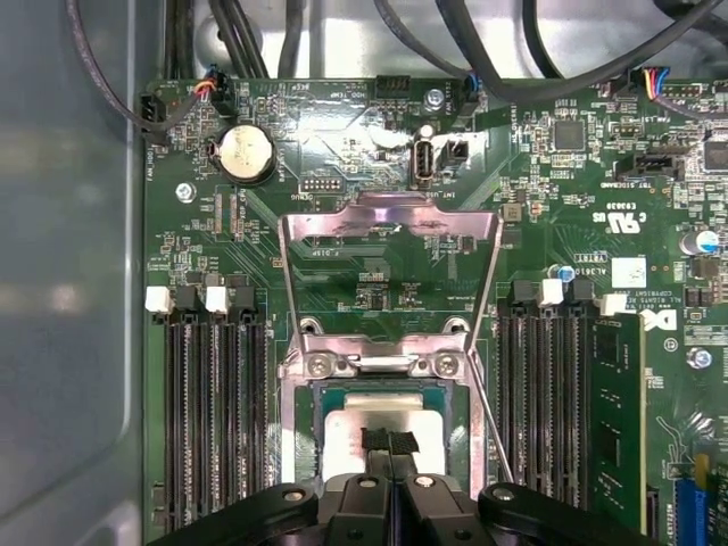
Prompt: How much distance separates the camera from point 548,284? Answer in a sentence.
Response: The camera is 15.3 cm from point 548,284.

Prompt: Guess how far point 143,74 is from the lens. Answer in a sentence.
Response: I'd estimate 17.3 cm.

Prompt: Estimate depth: point 488,179. Answer in a sentence.
Response: I'd estimate 17.3 cm.

